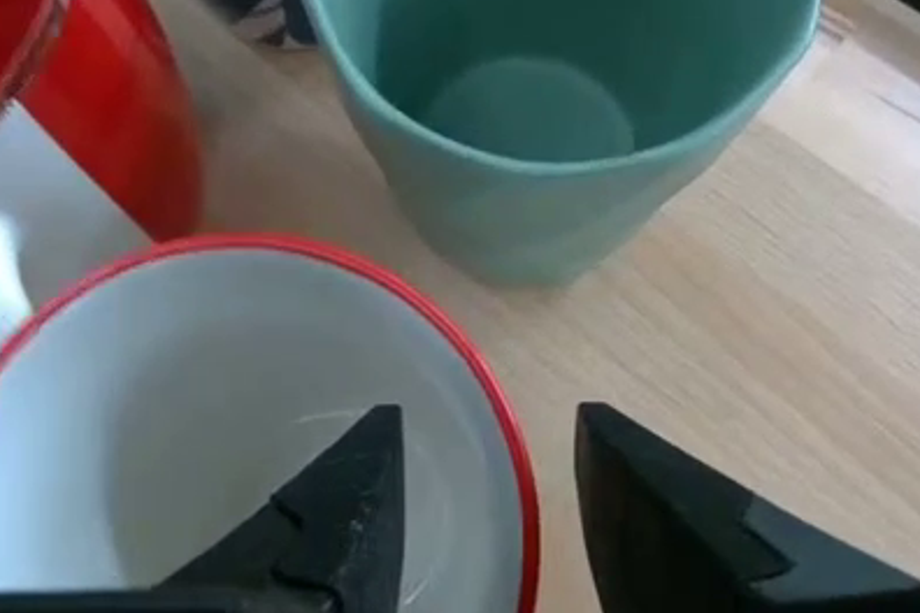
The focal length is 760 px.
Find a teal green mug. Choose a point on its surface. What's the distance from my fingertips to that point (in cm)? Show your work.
Where the fingertips would meet: pixel (499, 439), depth ~ 10.9 cm
Teal green mug: pixel (568, 29), depth ~ 20.4 cm
Ahead = object depth - fingertip depth = 20.4 - 10.9 = 9.5 cm
Right of the fingertips ~ 2.8 cm
Down from the fingertips ~ -9.5 cm
Straight-line distance = sqrt(ahead**2 + right**2 + down**2) = sqrt(9.5**2 + 2.8**2 + (-9.5)**2) = 13.7 cm
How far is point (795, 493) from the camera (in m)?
0.199
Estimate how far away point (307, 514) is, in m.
0.072
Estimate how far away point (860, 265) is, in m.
0.213
